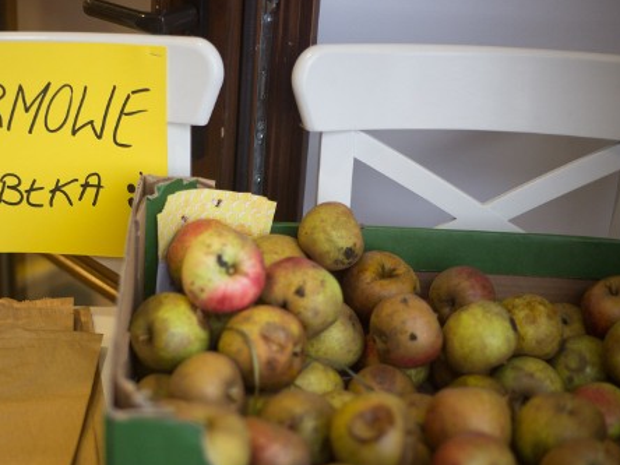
[request] What's the range from the camera to the red apple at column 266, row 347?
[reply] 1.16 m
[request] From this vantage point, how far off is the yellow paper sign?
[reply] 1.38 m
[request] Check whether the distance from the camera to the apple at column 553, row 425 is below 0.5 m.
[reply] No
[request] What's the depth of the spot at column 74, row 393 in this frame?
[reply] 1.29 m
[request] Any idea how far the apple at column 553, row 425 is from the yellow paper sign at column 9, row 143?
[reply] 0.59 m
